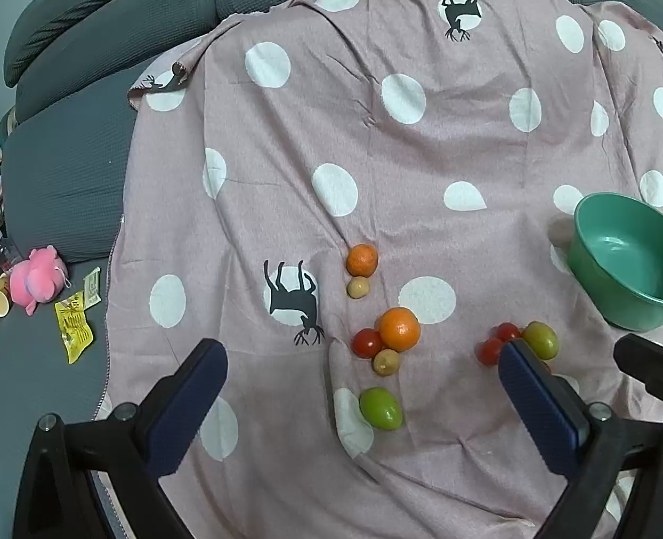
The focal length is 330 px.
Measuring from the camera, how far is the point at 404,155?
43.2cm

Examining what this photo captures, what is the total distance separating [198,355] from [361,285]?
0.291 meters

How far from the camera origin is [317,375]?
325 millimetres

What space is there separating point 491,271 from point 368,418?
235 millimetres

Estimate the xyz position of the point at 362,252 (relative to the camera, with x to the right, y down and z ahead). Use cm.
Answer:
(3.7, -2.0, 39.0)

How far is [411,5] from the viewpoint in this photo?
33.6cm

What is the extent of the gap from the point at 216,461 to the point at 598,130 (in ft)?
2.510

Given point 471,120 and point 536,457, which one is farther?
point 471,120

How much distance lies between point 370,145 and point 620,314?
1.269 feet

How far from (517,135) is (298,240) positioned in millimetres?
363

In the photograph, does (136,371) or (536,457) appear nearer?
(536,457)

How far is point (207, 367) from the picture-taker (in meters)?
0.098

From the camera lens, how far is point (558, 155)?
43.5 cm

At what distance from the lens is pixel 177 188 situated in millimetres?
410

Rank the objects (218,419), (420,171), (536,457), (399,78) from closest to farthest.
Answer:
(536,457)
(218,419)
(399,78)
(420,171)

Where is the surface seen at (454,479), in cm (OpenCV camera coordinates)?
(9.2, 17.0, 20.9)

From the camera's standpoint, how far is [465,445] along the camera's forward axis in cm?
21.7

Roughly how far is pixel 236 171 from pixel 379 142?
197mm

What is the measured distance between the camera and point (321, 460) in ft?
0.838

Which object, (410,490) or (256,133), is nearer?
(410,490)

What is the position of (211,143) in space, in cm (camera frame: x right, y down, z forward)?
(-15.8, -15.8, 38.0)

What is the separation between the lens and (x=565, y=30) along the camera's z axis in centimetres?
31.0

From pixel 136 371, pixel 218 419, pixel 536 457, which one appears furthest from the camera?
pixel 136 371
